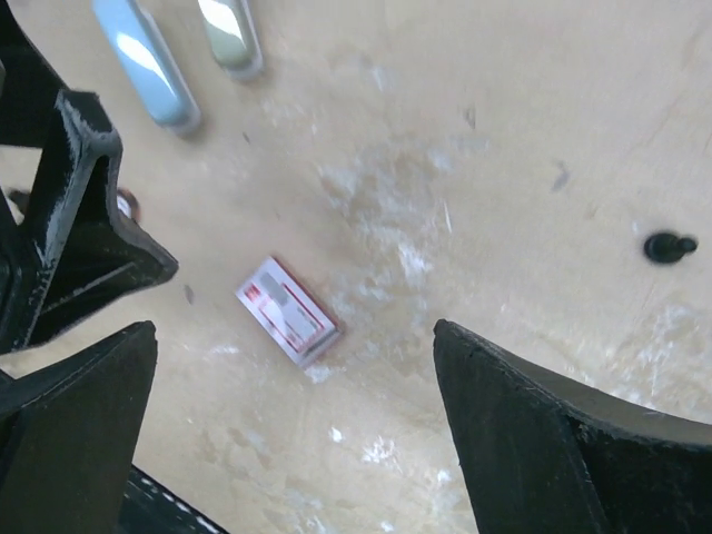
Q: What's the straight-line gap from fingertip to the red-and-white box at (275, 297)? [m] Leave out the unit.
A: 0.193
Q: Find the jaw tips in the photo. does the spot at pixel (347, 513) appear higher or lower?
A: lower
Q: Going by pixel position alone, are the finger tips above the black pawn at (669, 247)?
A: no
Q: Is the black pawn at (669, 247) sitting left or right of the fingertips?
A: right
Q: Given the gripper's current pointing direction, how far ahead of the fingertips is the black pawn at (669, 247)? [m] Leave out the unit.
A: 0.125
